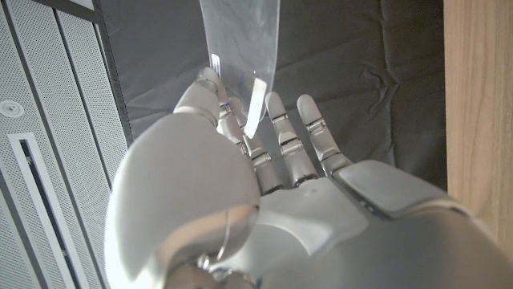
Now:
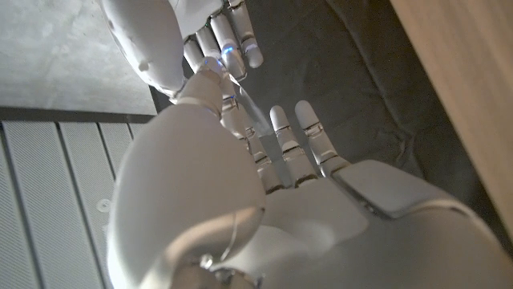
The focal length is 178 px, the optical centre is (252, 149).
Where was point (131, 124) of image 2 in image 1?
[58, 11]
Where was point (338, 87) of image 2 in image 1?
[336, 0]
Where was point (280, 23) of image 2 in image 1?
out of view
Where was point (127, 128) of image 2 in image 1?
[52, 14]
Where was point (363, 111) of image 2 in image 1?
[356, 40]
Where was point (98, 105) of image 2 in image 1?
out of view
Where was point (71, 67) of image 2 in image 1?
out of view
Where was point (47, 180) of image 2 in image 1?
out of view
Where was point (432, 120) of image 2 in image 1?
[423, 68]
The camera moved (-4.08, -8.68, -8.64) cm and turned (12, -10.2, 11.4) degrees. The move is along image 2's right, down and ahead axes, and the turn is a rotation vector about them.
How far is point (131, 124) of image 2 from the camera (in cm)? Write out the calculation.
Same point in image 1: (58, 11)
Lens distortion: small, but non-square pixels can throw off triangulation
Estimated depth ≈ 141.1 cm
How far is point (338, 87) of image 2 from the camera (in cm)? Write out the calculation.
Same point in image 1: (336, 0)
Lens distortion: small, but non-square pixels can throw off triangulation
Estimated depth ≈ 47.4 cm
